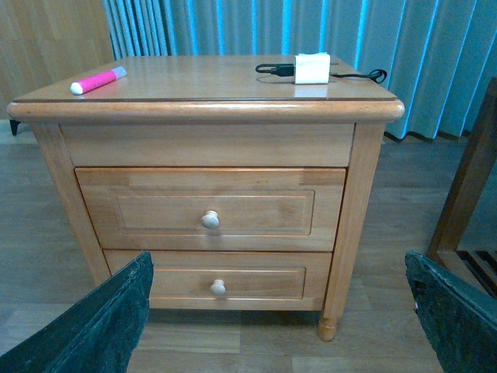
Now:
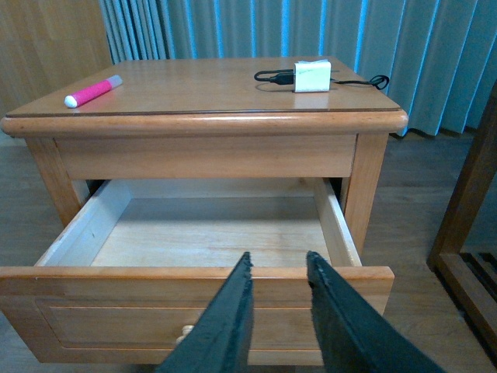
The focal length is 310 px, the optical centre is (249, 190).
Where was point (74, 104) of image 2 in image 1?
[80, 91]
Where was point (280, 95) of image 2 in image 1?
[281, 87]
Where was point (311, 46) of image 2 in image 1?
[311, 46]
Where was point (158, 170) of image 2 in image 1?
[160, 157]
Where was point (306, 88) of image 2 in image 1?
[306, 80]
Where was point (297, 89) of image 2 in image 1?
[297, 81]
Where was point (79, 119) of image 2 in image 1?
[85, 104]
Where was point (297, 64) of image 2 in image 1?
[297, 57]
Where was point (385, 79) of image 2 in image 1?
[383, 73]
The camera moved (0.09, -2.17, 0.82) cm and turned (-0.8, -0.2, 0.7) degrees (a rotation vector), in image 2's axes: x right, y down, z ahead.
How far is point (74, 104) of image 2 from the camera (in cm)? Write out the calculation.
In image 1: (80, 91)
Lens distortion: small
Corrected for the turn = (80, 91) rotated by (0.8, 0.2, -0.7) degrees = (79, 88)
Parallax in y = 88 - 104 = -16 px
Pixels from centre = 88 - 190 = -102 px
Depth = (focal length * move down - pixels from centre * move ahead) / parallax = (310 * (-2.17) - (-102) * 0.82) / (-16) = (-672.7 - (-83.64)) / (-16) = -589.06 / (-16) = 36.8 cm
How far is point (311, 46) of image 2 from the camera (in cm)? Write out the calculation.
In image 1: (311, 46)
Lens distortion: small
Corrected for the turn = (311, 46) rotated by (0.8, 0.2, -0.7) degrees = (311, 40)
Parallax in y = 40 - 46 = -6 px, too small to triangulate
Estimated depth ≈ 134.5 cm
